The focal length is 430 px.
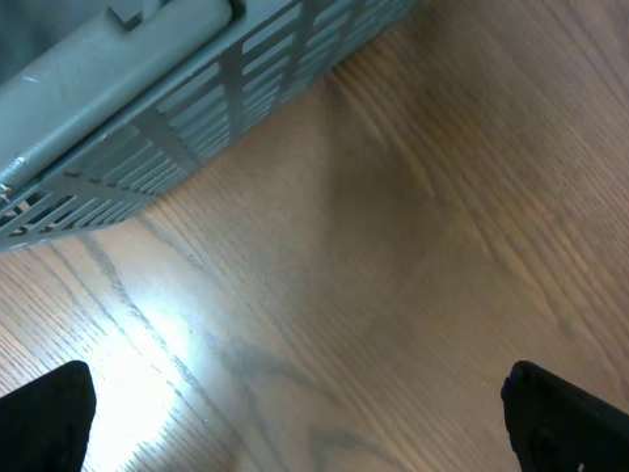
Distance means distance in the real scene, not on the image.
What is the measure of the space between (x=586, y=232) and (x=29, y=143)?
1.429 feet

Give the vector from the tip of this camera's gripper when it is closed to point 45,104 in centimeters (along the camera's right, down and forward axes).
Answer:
(-6.2, -6.7, 0.8)

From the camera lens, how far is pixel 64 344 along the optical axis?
0.339 m

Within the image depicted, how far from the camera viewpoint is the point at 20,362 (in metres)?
0.335

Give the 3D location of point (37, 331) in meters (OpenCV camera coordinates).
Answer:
(-0.228, 0.078, 0.337)

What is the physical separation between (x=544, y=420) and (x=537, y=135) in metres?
0.375

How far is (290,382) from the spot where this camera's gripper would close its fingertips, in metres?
0.282

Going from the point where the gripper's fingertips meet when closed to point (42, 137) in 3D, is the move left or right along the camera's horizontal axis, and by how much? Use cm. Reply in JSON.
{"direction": "left", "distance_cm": 6.3}

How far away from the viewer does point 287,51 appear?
18.7 cm

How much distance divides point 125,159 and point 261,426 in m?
0.275

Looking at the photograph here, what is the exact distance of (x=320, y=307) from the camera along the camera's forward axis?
36.6cm

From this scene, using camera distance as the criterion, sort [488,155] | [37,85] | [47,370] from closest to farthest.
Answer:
[37,85]
[47,370]
[488,155]

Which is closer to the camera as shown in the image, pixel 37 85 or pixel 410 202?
pixel 37 85

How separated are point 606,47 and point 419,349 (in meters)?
0.328

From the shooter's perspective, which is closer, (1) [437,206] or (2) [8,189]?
(2) [8,189]

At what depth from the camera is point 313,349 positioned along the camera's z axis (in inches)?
14.36

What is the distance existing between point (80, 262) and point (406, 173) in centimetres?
28.7

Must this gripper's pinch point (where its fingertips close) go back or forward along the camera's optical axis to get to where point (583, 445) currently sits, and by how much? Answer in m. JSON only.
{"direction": "back", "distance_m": 0.027}

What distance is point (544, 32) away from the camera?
39.7 cm

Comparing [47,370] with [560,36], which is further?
[560,36]

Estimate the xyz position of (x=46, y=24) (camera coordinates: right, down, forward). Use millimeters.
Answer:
(-207, -164, 317)

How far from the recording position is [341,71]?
1.222 ft

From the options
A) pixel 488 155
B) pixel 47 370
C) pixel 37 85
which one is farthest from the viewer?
pixel 488 155

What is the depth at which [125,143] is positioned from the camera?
148mm

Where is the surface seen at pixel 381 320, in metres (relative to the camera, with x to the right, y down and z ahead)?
(0.058, 0.073, 0.373)

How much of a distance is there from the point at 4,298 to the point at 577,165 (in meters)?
0.511

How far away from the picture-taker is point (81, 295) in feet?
1.121
